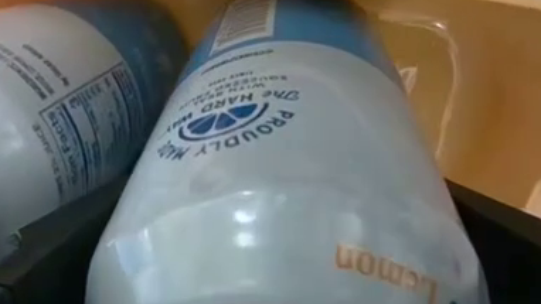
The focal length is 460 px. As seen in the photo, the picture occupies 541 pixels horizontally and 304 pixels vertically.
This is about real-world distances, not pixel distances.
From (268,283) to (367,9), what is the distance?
144mm

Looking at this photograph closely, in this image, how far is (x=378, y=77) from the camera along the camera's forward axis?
0.093 m

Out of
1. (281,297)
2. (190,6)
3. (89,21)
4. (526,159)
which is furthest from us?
(190,6)

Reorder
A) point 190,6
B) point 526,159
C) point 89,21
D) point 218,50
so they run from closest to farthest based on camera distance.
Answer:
point 218,50 < point 89,21 < point 526,159 < point 190,6

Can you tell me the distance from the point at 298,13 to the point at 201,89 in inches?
1.45

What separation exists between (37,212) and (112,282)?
0.046m

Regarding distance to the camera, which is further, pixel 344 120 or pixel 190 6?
pixel 190 6

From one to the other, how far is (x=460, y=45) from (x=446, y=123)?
1.28 inches

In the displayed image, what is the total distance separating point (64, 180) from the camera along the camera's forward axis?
105mm

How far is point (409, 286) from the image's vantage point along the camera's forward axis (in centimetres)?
6.0

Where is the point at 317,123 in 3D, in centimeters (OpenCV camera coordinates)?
(0.7, -0.5, 7.3)

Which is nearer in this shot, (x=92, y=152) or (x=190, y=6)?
(x=92, y=152)

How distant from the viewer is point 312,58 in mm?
88

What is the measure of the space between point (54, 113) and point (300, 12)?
6.4 centimetres

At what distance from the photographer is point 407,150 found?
0.077 metres

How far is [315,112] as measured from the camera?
0.075 metres

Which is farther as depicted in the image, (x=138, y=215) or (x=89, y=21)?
(x=89, y=21)

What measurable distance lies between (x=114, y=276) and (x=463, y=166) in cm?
16.4

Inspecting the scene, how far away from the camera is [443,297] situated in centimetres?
6.3

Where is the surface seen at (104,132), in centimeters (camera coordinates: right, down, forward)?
(-4.4, -0.5, 11.9)

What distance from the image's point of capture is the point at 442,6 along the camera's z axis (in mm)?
169

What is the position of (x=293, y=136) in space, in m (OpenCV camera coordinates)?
(0.003, -0.002, 0.070)

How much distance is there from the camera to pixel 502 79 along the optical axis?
17.1 cm
